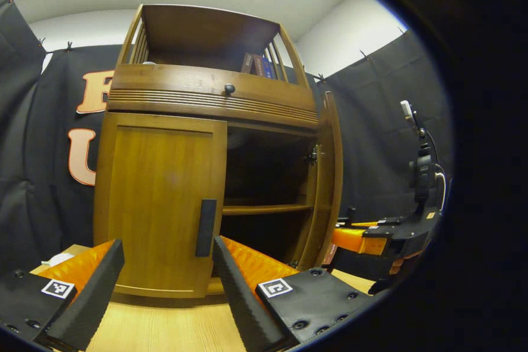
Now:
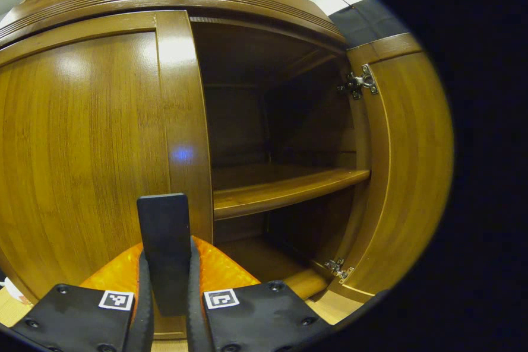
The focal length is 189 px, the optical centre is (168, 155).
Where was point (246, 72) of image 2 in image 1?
[254, 138]
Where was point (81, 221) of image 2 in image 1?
[171, 209]
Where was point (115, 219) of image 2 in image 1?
[186, 209]
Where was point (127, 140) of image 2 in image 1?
[197, 181]
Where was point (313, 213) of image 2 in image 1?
[282, 231]
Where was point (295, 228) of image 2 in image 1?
[271, 242]
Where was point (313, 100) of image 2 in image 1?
[292, 161]
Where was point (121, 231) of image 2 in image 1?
[187, 214]
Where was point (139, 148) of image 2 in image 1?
[200, 184]
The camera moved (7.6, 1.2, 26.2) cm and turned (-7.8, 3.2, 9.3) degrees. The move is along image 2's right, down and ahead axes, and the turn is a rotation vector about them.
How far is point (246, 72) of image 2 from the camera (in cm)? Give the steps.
In image 1: (254, 138)
Lens distortion: too large to triangulate
Depth ≈ 35.4 cm
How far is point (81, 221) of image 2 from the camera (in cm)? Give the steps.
In image 1: (171, 209)
Lens distortion: too large to triangulate
Depth ≈ 14.2 cm
